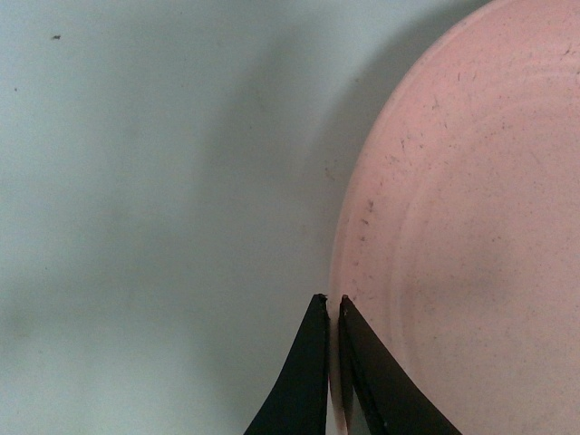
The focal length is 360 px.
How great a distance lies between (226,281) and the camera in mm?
121

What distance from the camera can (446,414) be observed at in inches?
4.84

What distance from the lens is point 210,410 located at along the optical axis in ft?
0.386

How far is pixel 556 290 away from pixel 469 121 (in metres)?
0.070

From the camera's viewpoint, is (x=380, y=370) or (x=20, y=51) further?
(x=20, y=51)

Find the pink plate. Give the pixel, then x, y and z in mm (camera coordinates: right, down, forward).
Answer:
(471, 227), at (65, 2, 128)

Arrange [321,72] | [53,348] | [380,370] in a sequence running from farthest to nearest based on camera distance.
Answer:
1. [321,72]
2. [53,348]
3. [380,370]

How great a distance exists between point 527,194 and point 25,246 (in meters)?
0.172

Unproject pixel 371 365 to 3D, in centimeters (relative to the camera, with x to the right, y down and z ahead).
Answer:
(1.6, 2.9, 7.3)

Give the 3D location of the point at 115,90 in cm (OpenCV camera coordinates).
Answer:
(-5.8, -4.4, 11.9)

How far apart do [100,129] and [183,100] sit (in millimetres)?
29

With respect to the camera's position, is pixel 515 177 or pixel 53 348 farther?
pixel 515 177

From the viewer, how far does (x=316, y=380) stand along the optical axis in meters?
0.069

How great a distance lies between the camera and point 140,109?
120mm

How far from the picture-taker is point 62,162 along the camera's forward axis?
115mm

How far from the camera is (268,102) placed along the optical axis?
5.02 inches

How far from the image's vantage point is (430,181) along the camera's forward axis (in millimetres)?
126
